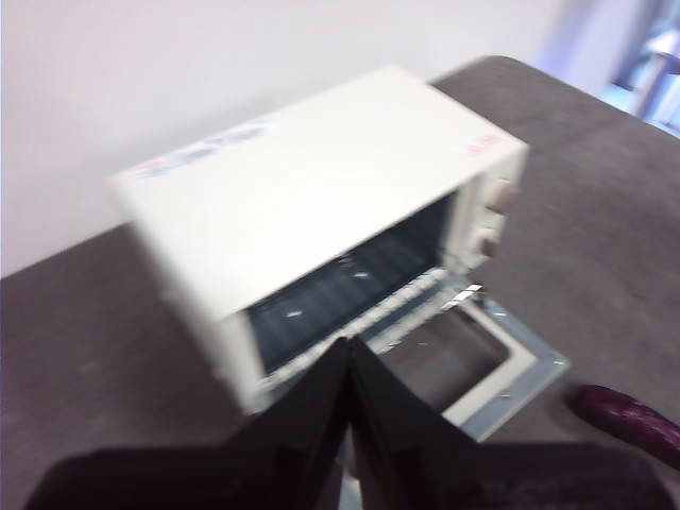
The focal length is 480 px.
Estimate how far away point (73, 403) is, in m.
0.532
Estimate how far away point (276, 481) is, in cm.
5.6
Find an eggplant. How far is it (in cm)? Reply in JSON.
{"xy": [606, 408], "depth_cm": 49.2}
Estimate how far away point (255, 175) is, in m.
0.466
